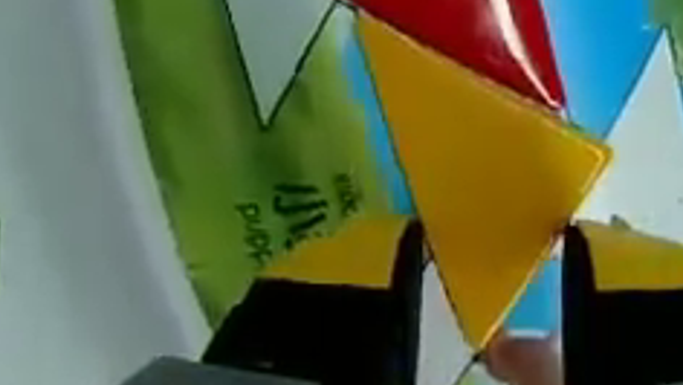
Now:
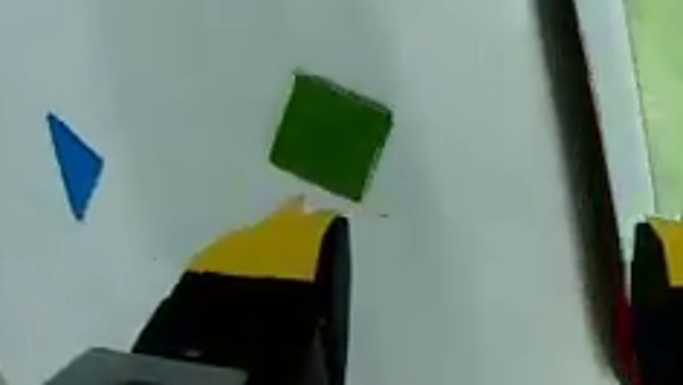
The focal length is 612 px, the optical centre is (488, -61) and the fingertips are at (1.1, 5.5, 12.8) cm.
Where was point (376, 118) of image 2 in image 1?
out of view
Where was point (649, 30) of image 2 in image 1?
[184, 185]
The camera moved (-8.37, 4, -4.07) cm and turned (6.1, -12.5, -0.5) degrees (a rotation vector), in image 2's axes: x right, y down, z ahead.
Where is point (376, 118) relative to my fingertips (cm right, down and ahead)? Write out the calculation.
Same point in image 1: out of view, so can't triangulate
Depth ≈ 17.6 cm
Right of the camera ≈ -3.4 cm
Down from the camera ≈ 5.3 cm
Offset = (right, down, depth) - fingertips = (-3.4, 5.3, 17.6) - (1.1, 5.5, 12.8) = (-4.5, -0.2, 4.8) cm
If I closed now, would that point be between the fingertips? no
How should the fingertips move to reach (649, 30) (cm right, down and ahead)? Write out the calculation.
Same point in image 1: (184, 185)
Lens distortion: too large to triangulate
Depth ≈ 15.7 cm
Right of the camera ≈ 4.3 cm
Down from the camera ≈ 2.4 cm
Offset = (right, down, depth) - fingertips = (4.3, 2.4, 15.7) - (1.1, 5.5, 12.8) = (3.2, -3.1, 2.9) cm
If I closed now, would that point be between the fingertips? no
